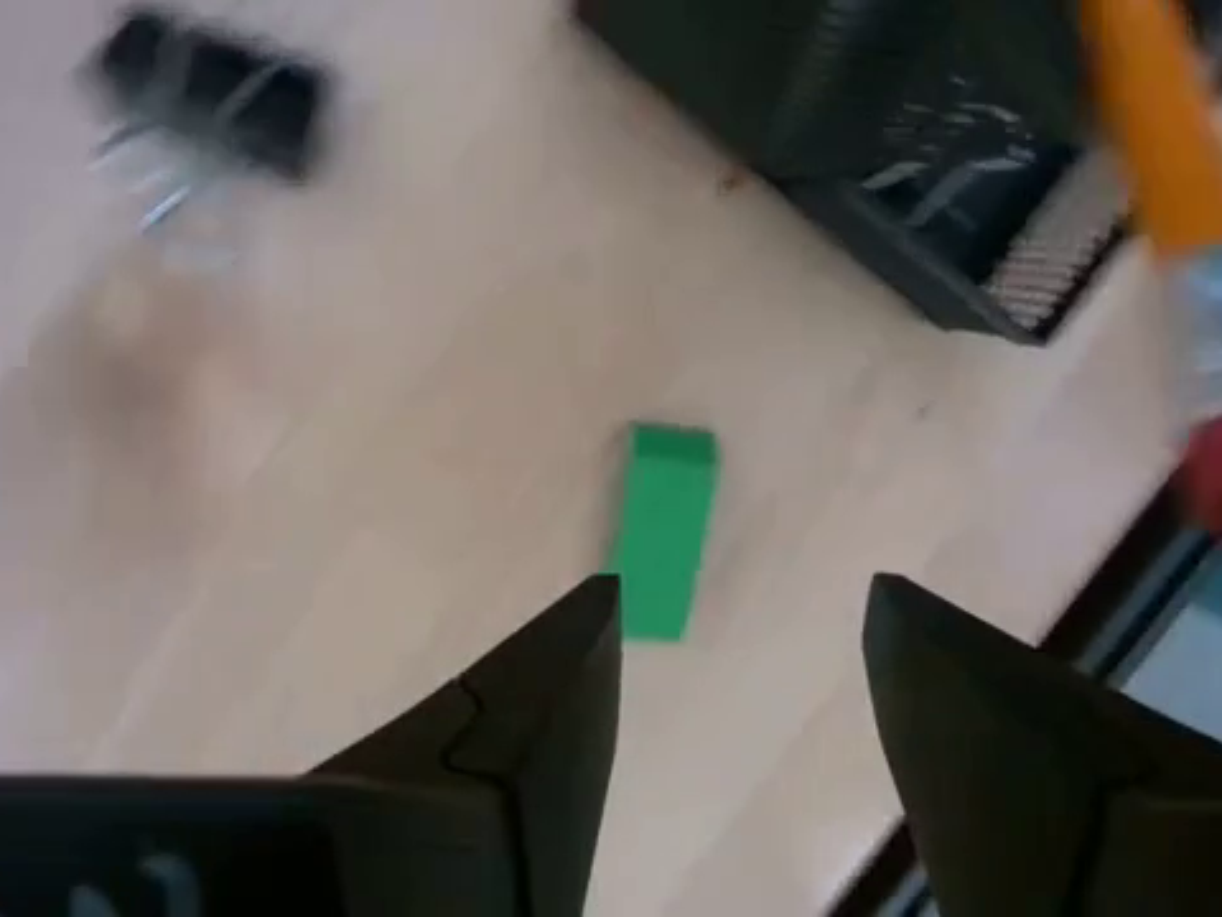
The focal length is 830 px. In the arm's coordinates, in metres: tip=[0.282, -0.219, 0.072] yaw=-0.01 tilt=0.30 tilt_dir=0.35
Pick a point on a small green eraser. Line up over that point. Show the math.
Small green eraser: at (663, 526)
Where the gripper would land: (596, 471)
Error right in the image ≈ 0.013 m
Error up in the image ≈ -0.012 m
Image right, in the arm's axes = (cos(yaw), sin(yaw)) = (cos(-0.01), sin(-0.01)) = (1.000, -0.010)
Image up, in the arm's axes = (-sin(yaw), cos(yaw)) = (0.010, 1.000)
Move = error right × image right + error up × image up = 0.013 × (1.000, -0.010) + (-0.012) × (0.010, 1.000) = (0.013, -0.012) m
Target = tip + move = (0.282, -0.219) + (0.013, -0.012) = (0.295, -0.231) m
Length of the move = √(0.013² + (-0.012)²) = 0.018 m
Lined up already (within 0.02 m)? 0.018 < 0.02, so yes
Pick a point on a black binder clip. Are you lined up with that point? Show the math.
Black binder clip: at (210, 105)
Where the gripper would land: (596, 471)
Error right in the image ≈ -0.069 m
Error up in the image ≈ 0.072 m
Image right, in the arm's axes = (cos(yaw), sin(yaw)) = (cos(-0.01), sin(-0.01)) = (1.000, -0.010)
Image up, in the arm's axes = (-sin(yaw), cos(yaw)) = (0.010, 1.000)
Move = error right × image right + error up × image up = -0.069 × (1.000, -0.010) + 0.072 × (0.010, 1.000) = (-0.068, 0.073) m
Target = tip + move = (0.282, -0.219) + (-0.068, 0.073) = (0.214, -0.146) m
Length of the move = √((-0.068)² + 0.073²) = 0.100 m
Lined up (within 0.02 m)? 0.100 ≥ 0.02, so no
